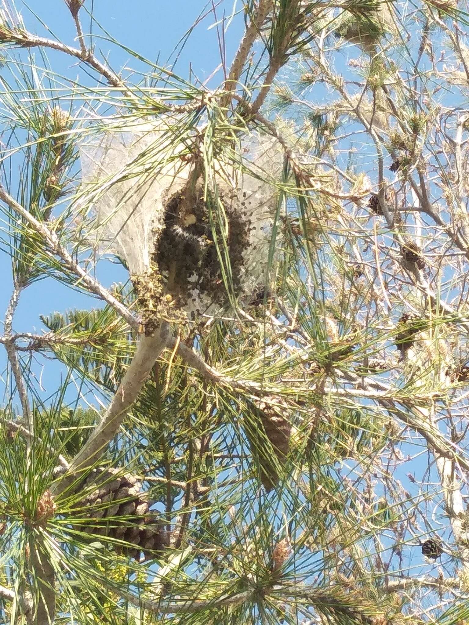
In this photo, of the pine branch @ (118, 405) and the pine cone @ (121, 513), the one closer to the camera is the pine branch.
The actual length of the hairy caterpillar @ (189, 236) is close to 1.2 inches.
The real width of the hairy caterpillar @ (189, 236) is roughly 0.3 inches.
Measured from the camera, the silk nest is 29.7 inches away.
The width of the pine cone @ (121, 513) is 2.2 inches.
